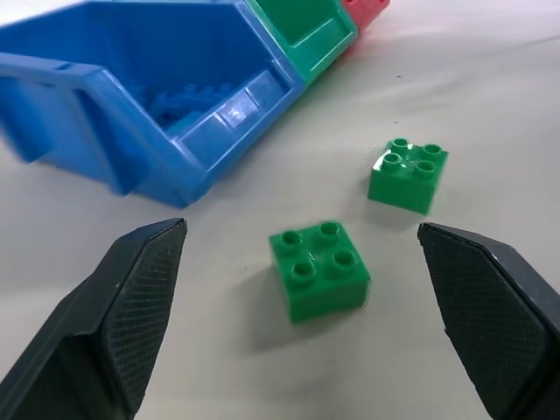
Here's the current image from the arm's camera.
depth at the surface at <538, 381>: 6 centimeters
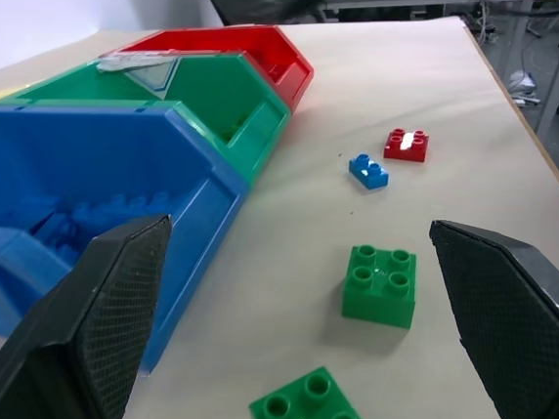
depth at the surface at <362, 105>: 40 centimeters
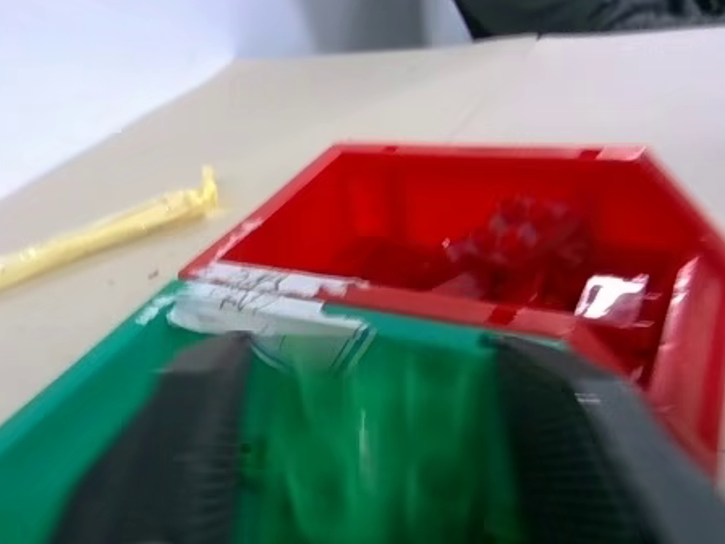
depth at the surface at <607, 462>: 7 centimeters
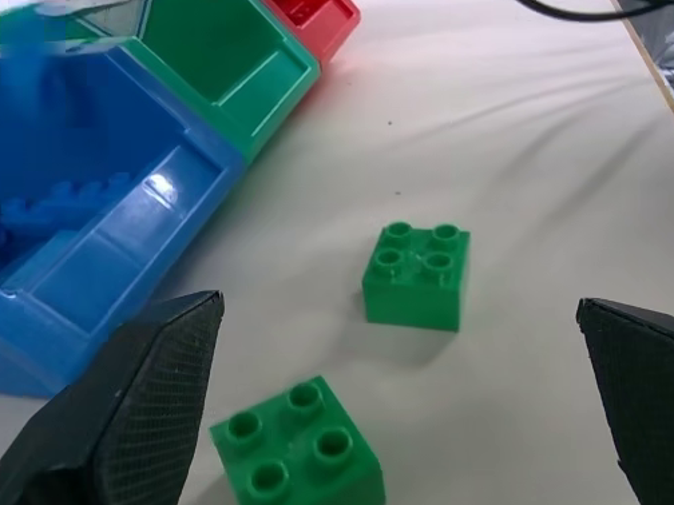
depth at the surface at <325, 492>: 11 centimeters
